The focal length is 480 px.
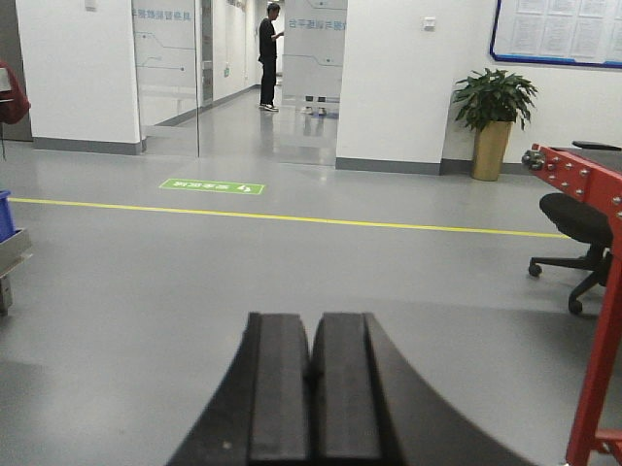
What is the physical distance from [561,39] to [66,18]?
13.496ft

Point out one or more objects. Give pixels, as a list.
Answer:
- office chair (574, 223)

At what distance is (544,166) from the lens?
1462 mm

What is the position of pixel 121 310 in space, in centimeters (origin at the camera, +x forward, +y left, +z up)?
(187.5, 73.6, -35.5)

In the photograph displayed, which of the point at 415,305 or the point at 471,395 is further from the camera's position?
the point at 415,305

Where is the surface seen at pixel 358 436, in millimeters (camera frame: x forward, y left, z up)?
(73, -7, -33)

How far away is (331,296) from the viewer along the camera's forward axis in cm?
205.6

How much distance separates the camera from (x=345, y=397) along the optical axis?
0.083 m

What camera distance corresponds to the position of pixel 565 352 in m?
1.748

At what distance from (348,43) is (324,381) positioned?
413.6cm

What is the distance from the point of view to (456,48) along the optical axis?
153.63 inches

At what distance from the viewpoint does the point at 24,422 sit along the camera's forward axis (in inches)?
51.72

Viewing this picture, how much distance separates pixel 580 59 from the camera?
407.9 centimetres

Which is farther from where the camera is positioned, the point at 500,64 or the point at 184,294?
the point at 500,64

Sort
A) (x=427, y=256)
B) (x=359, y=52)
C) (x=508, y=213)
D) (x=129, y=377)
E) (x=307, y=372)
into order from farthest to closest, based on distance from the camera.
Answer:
(x=359, y=52), (x=508, y=213), (x=427, y=256), (x=129, y=377), (x=307, y=372)

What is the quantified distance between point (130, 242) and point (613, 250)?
2150 millimetres

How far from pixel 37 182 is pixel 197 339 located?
2407 millimetres

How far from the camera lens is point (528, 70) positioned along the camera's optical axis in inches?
161.98
